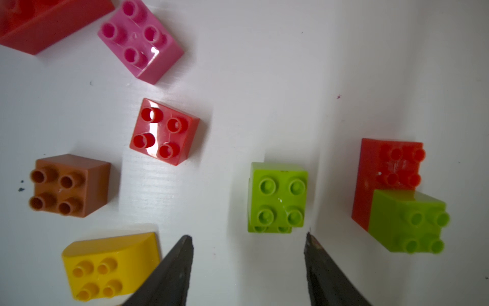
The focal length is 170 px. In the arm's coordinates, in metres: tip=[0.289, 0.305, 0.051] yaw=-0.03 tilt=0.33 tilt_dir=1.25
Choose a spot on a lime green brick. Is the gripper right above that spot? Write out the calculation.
Lime green brick: at (278, 196)
Where the gripper would land: (242, 211)
Gap right in the image ≈ 0.020 m
Gap up in the image ≈ 0.024 m
Image right, in the arm's axes = (cos(yaw), sin(yaw)) = (cos(-0.03), sin(-0.03)) = (1.000, -0.030)
Image up, in the arm's axes = (-sin(yaw), cos(yaw)) = (0.030, 1.000)
Move = gap right × image right + gap up × image up = 0.020 × (1.000, -0.030) + 0.024 × (0.030, 1.000) = (0.021, 0.023) m
Goal = tip + move = (0.289, 0.305) + (0.021, 0.023) = (0.310, 0.328) m
Distance to move = √(0.021² + 0.023²) = 0.031 m
Lined up (within 0.02 m)? 0.031 ≥ 0.02, so no
